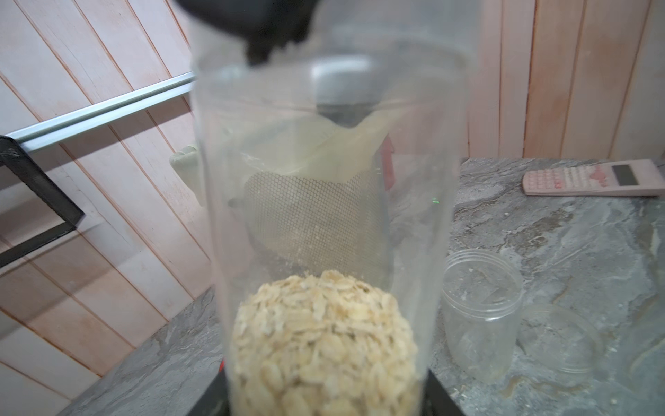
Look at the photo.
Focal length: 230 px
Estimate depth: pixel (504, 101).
54.1 centimeters
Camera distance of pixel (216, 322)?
45.1 centimeters
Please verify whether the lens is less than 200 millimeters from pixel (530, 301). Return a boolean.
false
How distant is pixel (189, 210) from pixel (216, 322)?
24.5 centimeters
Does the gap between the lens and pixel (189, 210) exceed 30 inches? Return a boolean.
false
